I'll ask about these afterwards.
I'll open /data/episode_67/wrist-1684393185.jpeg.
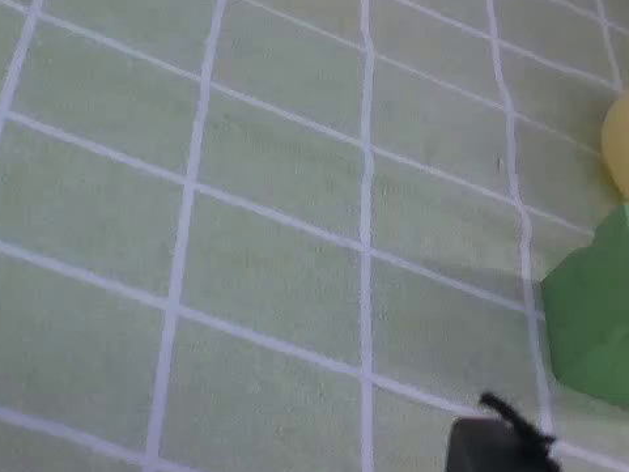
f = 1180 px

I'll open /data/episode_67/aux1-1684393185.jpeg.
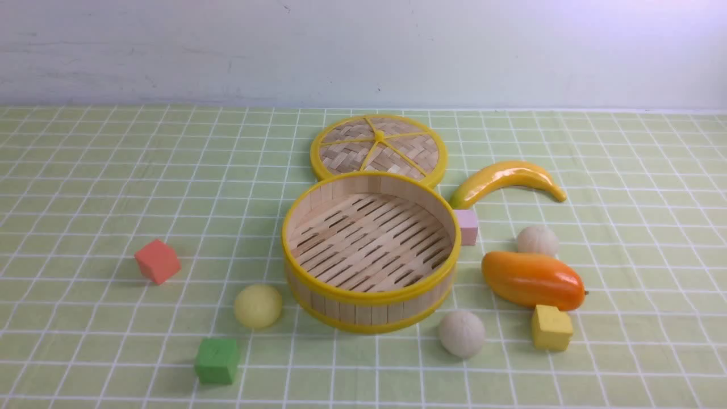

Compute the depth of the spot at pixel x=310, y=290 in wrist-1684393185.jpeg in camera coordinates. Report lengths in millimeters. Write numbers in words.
two hundred seventy-two millimetres
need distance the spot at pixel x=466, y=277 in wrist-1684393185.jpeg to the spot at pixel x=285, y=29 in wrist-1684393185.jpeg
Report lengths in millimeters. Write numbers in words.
eighty-nine millimetres
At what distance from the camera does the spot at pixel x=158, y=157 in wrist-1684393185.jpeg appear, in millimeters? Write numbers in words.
two hundred seventy-six millimetres
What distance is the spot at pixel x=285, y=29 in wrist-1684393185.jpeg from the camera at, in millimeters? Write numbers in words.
three hundred thirty-five millimetres
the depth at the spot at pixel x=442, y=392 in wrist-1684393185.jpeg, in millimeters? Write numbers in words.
two hundred seventy-two millimetres
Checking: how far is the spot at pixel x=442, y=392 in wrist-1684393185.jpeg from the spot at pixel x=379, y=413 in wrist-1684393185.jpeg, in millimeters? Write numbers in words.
twenty millimetres
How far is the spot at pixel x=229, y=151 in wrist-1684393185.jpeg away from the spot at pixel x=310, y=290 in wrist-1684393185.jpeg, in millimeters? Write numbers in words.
forty-three millimetres
